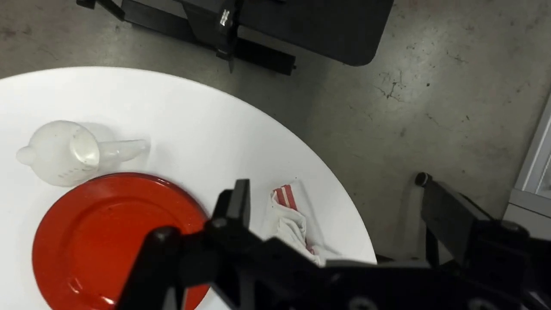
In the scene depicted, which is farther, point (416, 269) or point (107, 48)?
point (107, 48)

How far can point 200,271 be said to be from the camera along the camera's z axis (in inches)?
4.38

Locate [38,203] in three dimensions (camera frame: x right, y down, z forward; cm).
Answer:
(-35.1, 7.1, 47.0)

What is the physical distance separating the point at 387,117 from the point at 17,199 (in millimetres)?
1184

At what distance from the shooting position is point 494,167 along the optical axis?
1355mm

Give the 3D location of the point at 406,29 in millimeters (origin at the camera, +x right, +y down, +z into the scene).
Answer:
(507, -491, 1226)

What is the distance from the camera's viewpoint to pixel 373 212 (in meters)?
1.331

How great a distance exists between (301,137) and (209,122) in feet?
2.641

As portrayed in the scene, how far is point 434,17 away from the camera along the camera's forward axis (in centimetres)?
122.9

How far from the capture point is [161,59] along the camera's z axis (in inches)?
46.09

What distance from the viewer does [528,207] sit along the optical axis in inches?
47.84

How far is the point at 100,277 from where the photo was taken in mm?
488

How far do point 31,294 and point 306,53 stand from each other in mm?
1066

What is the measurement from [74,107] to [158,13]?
81.1 cm

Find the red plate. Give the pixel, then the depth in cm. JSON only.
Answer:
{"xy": [100, 237], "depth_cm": 48.0}

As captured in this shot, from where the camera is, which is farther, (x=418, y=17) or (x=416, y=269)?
(x=418, y=17)

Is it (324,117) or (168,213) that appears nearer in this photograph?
(168,213)

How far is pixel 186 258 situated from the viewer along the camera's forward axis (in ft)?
0.339
